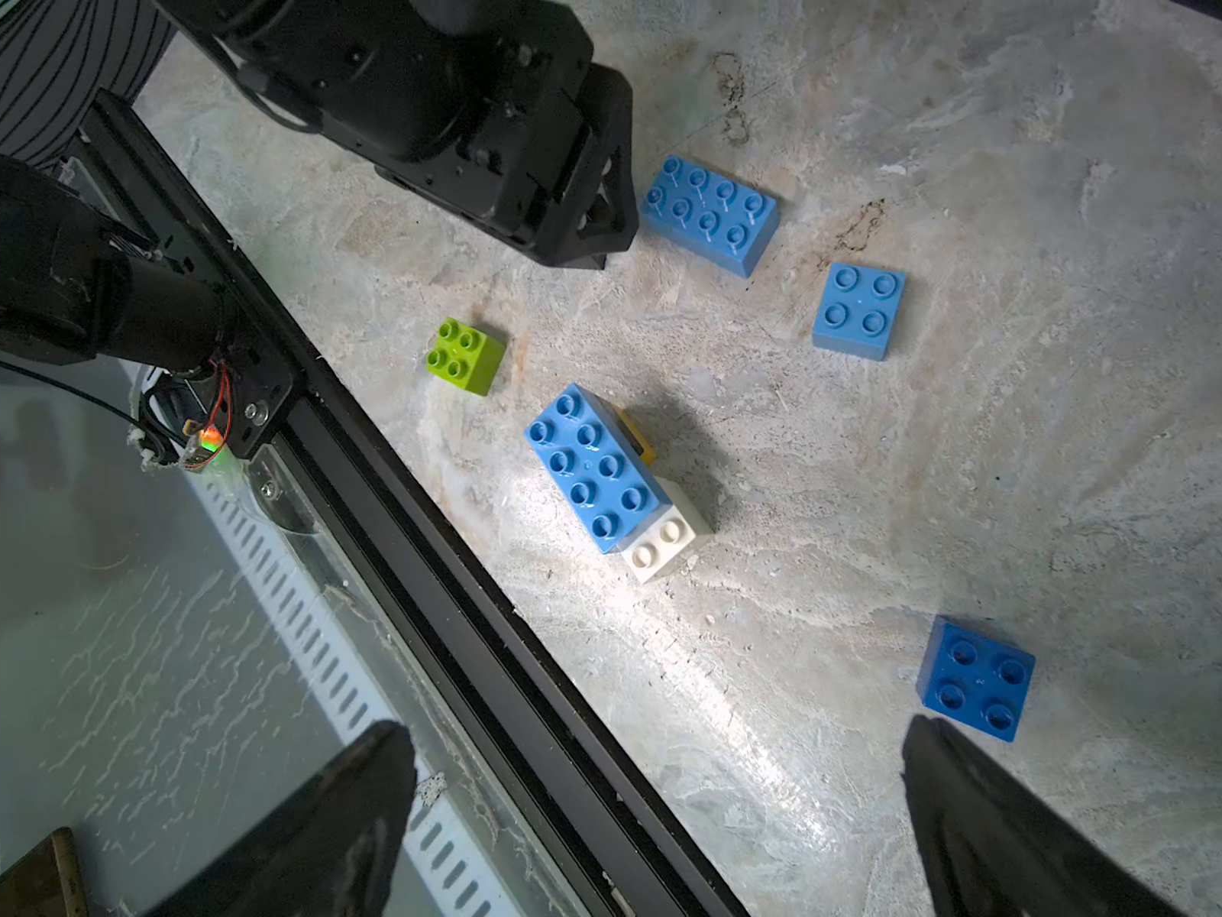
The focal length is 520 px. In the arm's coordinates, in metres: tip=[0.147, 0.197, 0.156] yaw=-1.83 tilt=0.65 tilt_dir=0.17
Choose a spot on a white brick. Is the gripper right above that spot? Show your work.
White brick: at (664, 540)
Spot straight below the gripper: (751, 608)
Offset right in the picture ~ -0.032 m
Offset up in the picture ~ 0.031 m
Picture right, in the arm's axes = (cos(yaw), sin(yaw)) = (cos(-1.83), sin(-1.83)) = (-0.256, -0.967)
Picture up, in the arm's axes = (-sin(yaw), cos(yaw)) = (0.967, -0.256)
Move = offset right * picture right + offset up * picture up = -0.032 * (-0.256, -0.967) + 0.031 * (0.967, -0.256) = (0.038, 0.023) m
New position = tip + move = (0.147, 0.197) + (0.038, 0.023) = (0.185, 0.220) m
Length of the move = sqrt(0.038**2 + 0.023**2) = 0.044 m
Lined up (within 0.02 m)? 0.044 >= 0.02, so no
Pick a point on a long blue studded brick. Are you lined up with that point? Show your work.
Long blue studded brick: at (592, 464)
Spot straight below the gripper: (751, 608)
Offset right in the picture ~ -0.058 m
Offset up in the picture ~ 0.060 m
Picture right, in the arm's axes = (cos(yaw), sin(yaw)) = (cos(-1.83), sin(-1.83)) = (-0.256, -0.967)
Picture up, in the arm's axes = (-sin(yaw), cos(yaw)) = (0.967, -0.256)
Move = offset right * picture right + offset up * picture up = -0.058 * (-0.256, -0.967) + 0.060 * (0.967, -0.256) = (0.073, 0.041) m
New position = tip + move = (0.147, 0.197) + (0.073, 0.041) = (0.220, 0.238) m
Length of the move = sqrt(0.073**2 + 0.041**2) = 0.084 m
Lined up (within 0.02 m)? 0.084 >= 0.02, so no
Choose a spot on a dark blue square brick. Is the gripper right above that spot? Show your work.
Dark blue square brick: at (977, 678)
Spot straight below the gripper: (751, 608)
Offset right in the picture ~ 0.086 m
Offset up in the picture ~ -0.016 m
Picture right, in the arm's axes = (cos(yaw), sin(yaw)) = (cos(-1.83), sin(-1.83)) = (-0.256, -0.967)
Picture up, in the arm's axes = (-sin(yaw), cos(yaw)) = (0.967, -0.256)
Move = offset right * picture right + offset up * picture up = 0.086 * (-0.256, -0.967) + (-0.016) * (0.967, -0.256) = (-0.037, -0.079) m
New position = tip + move = (0.147, 0.197) + (-0.037, -0.079) = (0.110, 0.118) m
Length of the move = sqrt((-0.037)**2 + (-0.079)**2) = 0.087 m
Lined up (within 0.02 m)? 0.087 >= 0.02, so no
